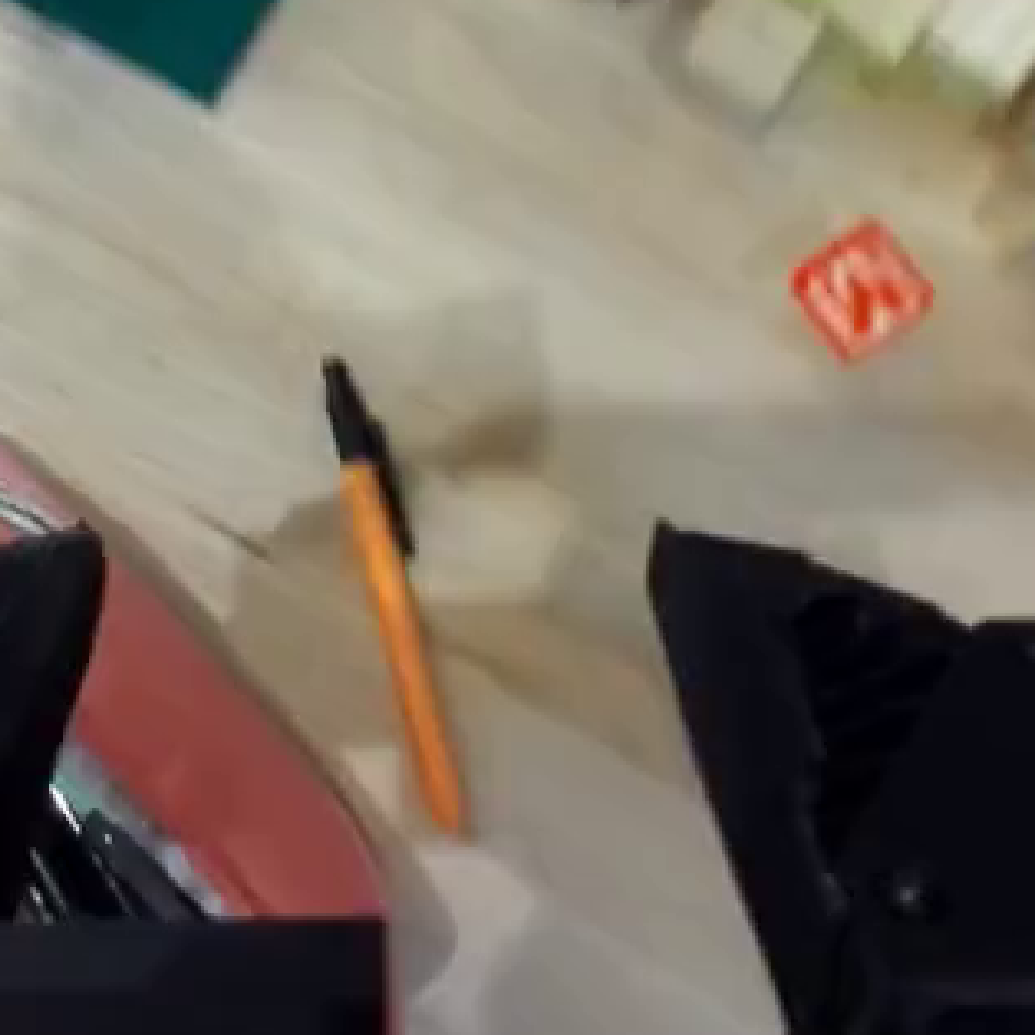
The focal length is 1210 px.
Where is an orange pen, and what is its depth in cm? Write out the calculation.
Location: (393, 611)
Edges: (342, 361), (442, 831)
Span in the image = √((442 - 342)² + (831 - 361)²) = 481 px
Physical span ≈ 14.2 cm
Distance from the camera = focal length · physical span / span in the image = 1210 · 14.2 / 481 = 35.7 cm
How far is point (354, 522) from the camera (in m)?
0.357
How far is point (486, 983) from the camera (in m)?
0.356
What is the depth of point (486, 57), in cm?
36.7
